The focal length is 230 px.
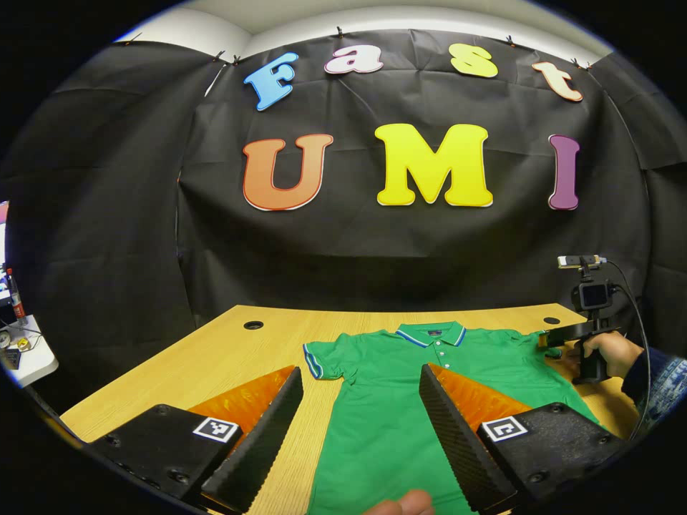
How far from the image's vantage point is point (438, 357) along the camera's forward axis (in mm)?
352

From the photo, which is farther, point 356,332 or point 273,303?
point 273,303

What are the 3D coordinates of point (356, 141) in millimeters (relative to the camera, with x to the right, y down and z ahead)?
(28, -384, 587)

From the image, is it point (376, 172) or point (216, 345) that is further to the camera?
point (376, 172)

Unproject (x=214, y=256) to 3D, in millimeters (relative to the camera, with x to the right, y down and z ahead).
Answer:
(-444, -5, 697)

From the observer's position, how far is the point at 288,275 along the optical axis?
0.66m

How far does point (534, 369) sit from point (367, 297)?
47.2 centimetres

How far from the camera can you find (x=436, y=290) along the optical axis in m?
0.59

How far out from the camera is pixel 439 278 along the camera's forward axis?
58.7 centimetres

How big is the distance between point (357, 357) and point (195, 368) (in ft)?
1.02

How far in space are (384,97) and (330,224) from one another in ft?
1.61

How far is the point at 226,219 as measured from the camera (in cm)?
66.1

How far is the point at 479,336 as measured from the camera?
410 mm

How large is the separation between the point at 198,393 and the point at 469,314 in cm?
65.3

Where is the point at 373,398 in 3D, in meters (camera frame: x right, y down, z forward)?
(0.037, 0.223, 0.260)

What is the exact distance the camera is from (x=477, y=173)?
0.51 m

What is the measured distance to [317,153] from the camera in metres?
0.60

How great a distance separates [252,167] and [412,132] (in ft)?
1.63

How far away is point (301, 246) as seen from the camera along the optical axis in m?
0.63

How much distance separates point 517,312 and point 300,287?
652 millimetres
